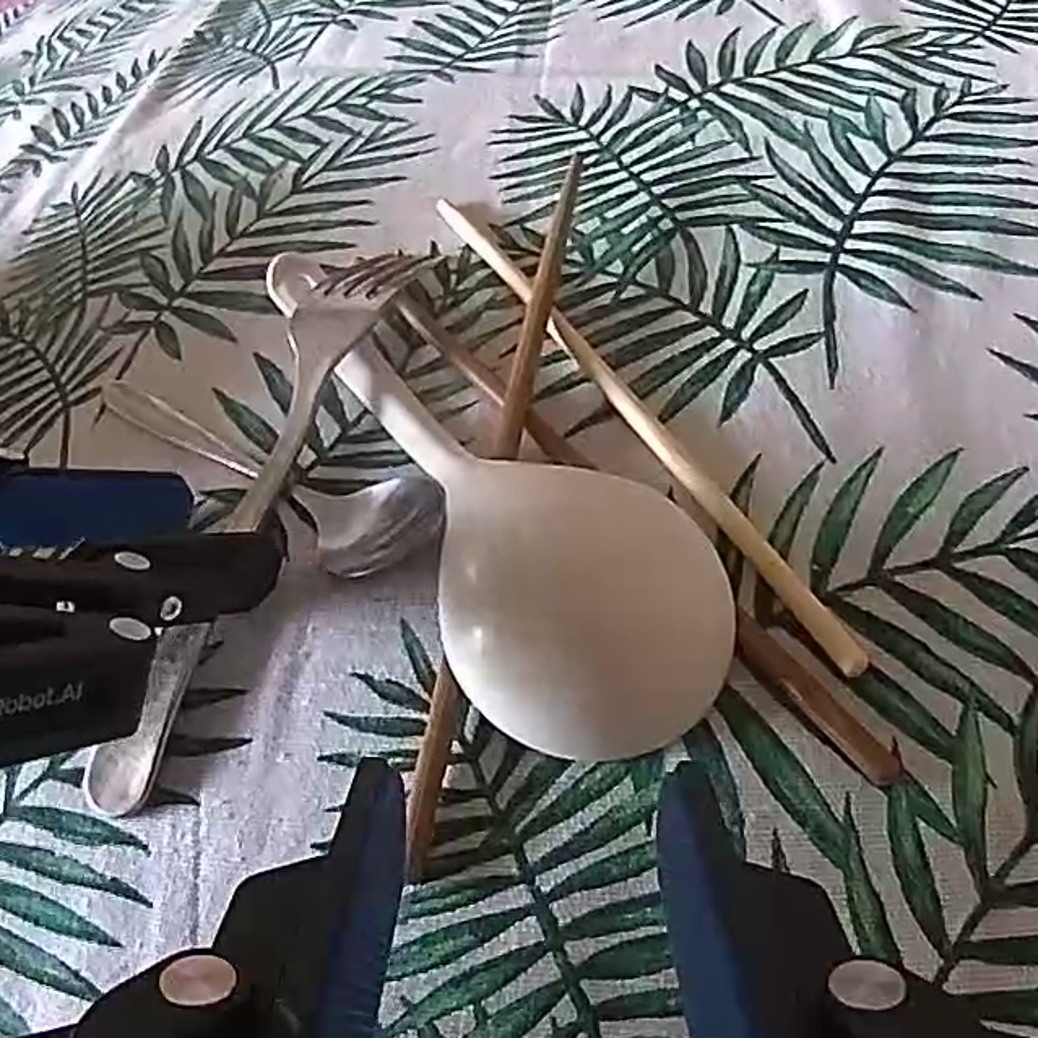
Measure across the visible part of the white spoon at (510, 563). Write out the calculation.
Actual size ≈ 4.5 cm
Edges: (454, 672), (562, 466)
Apparent size = sqrt((562 - 454)^2 + (672 - 466)^2) = 233 px
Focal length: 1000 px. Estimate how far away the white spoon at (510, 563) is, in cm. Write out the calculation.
Depth = focal length * actual size / apparent size = 1000 * 4.5 / 233 = 19.3 cm
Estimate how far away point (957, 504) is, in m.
0.19
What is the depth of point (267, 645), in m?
0.21
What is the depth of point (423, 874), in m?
0.17
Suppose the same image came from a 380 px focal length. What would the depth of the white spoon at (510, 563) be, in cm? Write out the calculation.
Depth = focal length * actual size / apparent size = 380 * 4.5 / 233 = 7.3 cm
